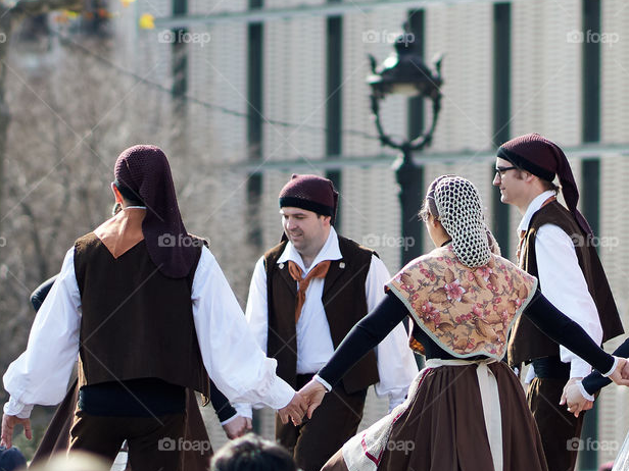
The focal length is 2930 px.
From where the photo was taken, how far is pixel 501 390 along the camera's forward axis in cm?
1160

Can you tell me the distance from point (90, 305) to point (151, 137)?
3466cm

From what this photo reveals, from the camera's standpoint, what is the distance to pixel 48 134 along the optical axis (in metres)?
44.0

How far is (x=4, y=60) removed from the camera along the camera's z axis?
25523 millimetres

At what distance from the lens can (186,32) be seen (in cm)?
5719

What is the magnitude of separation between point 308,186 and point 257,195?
3974 centimetres

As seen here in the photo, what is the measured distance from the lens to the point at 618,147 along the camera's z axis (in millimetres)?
49929

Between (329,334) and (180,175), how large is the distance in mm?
30840

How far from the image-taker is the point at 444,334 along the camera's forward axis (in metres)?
11.6

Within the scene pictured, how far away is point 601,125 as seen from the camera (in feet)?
165

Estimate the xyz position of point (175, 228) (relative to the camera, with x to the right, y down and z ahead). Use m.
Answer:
(-0.55, -0.03, 11.48)

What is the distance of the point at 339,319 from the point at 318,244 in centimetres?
44

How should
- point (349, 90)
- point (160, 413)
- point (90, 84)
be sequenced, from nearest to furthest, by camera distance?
point (160, 413)
point (90, 84)
point (349, 90)

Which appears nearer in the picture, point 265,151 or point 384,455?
point 384,455

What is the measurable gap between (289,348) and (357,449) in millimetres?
2854

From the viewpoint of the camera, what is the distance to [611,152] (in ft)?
164

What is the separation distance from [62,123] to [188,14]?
46.2 ft

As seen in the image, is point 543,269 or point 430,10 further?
point 430,10

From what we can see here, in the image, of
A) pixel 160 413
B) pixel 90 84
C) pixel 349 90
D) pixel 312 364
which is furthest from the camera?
pixel 349 90

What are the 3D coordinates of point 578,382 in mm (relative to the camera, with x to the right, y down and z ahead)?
(1137, 635, 12585)

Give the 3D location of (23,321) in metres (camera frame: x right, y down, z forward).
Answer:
(-4.21, 1.25, 42.48)

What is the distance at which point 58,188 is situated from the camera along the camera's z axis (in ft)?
141

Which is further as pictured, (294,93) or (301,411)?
(294,93)
